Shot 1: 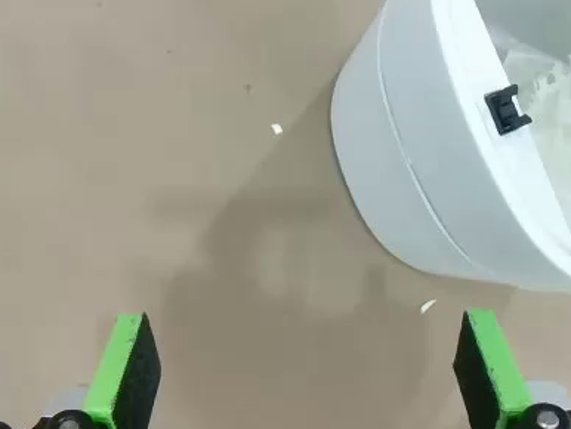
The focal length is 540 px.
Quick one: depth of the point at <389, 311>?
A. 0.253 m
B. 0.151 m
A.
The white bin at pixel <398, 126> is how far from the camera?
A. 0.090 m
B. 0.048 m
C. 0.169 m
C.
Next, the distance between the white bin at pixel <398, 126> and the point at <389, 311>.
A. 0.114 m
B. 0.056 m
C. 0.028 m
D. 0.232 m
A.
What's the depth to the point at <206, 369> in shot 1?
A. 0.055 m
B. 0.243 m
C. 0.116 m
B.
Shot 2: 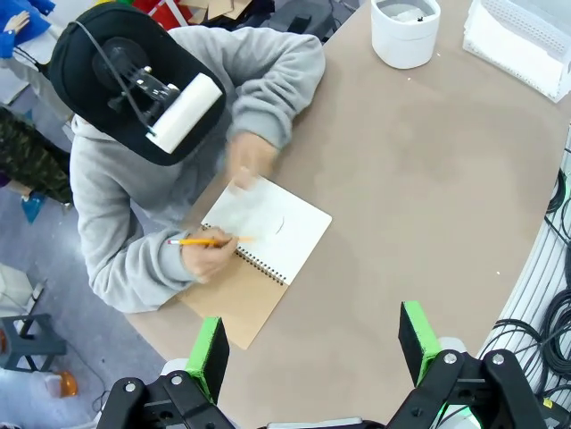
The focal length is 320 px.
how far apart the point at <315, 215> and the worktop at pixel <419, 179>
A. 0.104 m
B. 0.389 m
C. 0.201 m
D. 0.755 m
C.
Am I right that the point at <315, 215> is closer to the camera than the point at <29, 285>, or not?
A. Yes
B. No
A.
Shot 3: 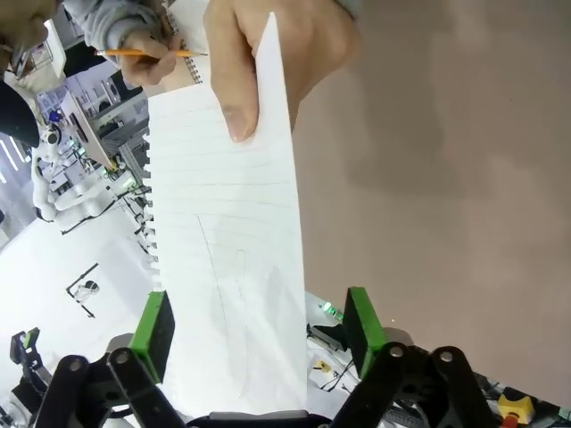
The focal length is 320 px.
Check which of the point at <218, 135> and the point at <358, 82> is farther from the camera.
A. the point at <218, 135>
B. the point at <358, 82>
B.
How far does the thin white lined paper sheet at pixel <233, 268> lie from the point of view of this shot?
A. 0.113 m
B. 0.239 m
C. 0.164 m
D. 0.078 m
C.
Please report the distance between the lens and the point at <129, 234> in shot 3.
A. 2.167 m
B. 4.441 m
A.
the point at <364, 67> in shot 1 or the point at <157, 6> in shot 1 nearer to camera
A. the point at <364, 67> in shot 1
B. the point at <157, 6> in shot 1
A.
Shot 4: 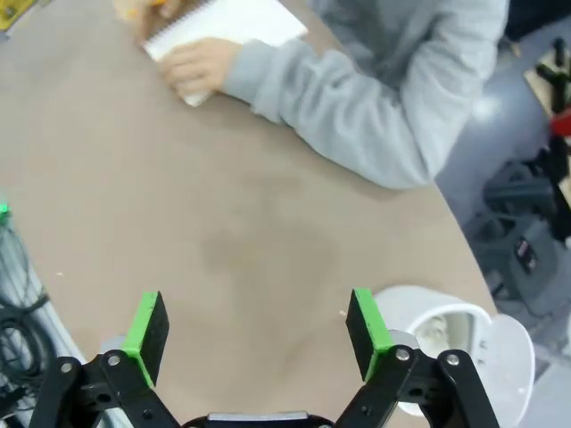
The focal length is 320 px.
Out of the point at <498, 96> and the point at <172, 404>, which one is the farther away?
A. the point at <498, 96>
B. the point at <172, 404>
A.
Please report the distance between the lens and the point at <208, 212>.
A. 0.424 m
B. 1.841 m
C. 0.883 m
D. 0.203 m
A.
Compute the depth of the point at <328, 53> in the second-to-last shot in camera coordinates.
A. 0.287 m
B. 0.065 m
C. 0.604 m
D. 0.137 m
D.
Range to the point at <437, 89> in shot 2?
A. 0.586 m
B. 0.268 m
A.
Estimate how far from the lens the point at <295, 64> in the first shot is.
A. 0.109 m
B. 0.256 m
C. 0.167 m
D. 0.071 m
B.
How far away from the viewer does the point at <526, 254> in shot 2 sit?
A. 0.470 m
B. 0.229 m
A.
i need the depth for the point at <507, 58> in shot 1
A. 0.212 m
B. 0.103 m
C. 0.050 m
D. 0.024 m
A.
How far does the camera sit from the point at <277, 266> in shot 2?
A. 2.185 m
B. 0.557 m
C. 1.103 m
B.
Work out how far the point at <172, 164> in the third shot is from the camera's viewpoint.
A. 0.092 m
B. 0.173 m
B.
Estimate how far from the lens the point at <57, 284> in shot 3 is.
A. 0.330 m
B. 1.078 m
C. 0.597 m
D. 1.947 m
D.
